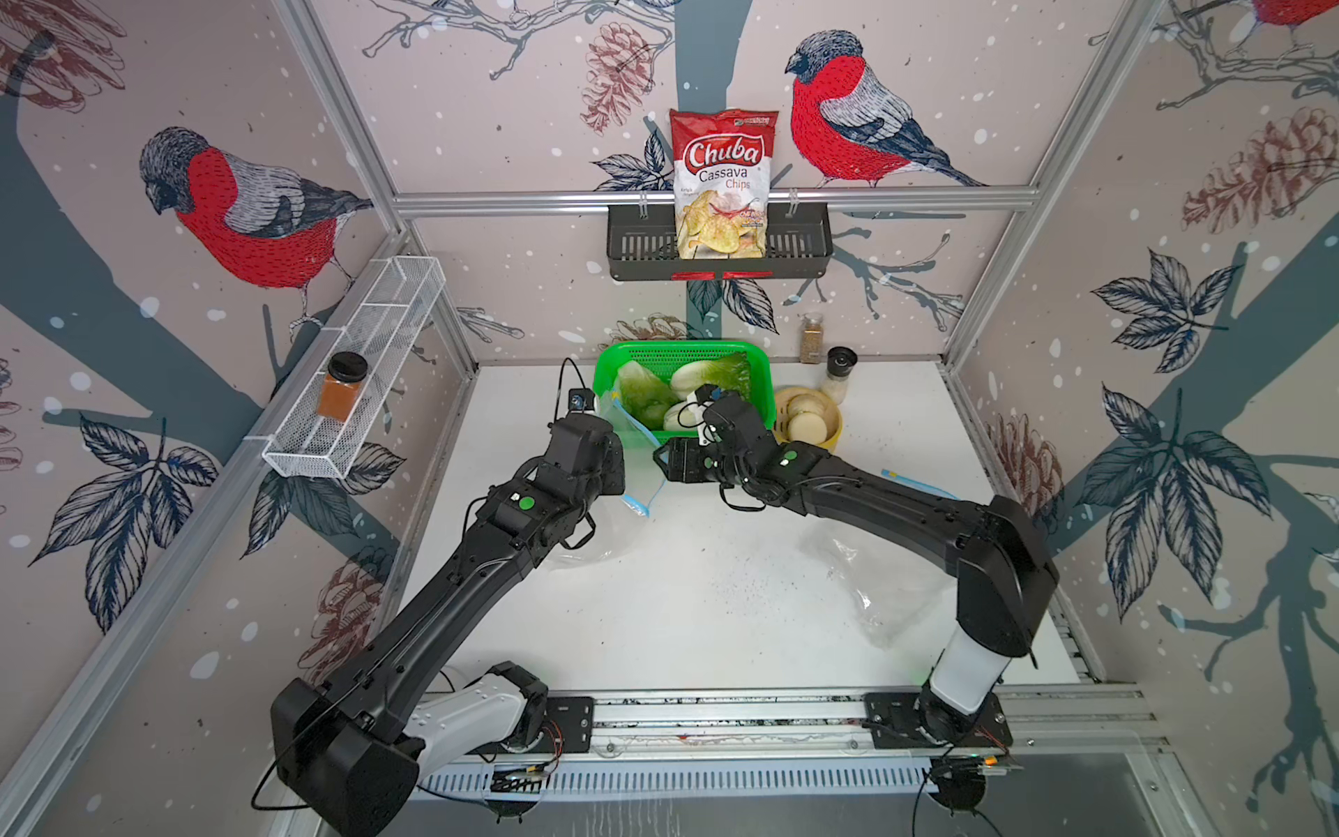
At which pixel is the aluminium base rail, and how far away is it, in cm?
(742, 744), 73.6 cm
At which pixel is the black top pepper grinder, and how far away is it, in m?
(841, 360), 1.081 m
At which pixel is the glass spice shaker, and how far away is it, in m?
(812, 327), 1.204 m
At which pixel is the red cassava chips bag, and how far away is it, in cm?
(722, 156), 86.4 cm
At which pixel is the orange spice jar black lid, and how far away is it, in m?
(346, 370), 0.673 m
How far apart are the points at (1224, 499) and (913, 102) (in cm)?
73.1
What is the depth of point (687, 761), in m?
0.723
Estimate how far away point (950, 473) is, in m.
1.037
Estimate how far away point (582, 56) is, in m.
0.805
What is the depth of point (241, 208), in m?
0.657
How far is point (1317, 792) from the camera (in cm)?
56.0
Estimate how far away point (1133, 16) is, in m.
0.733
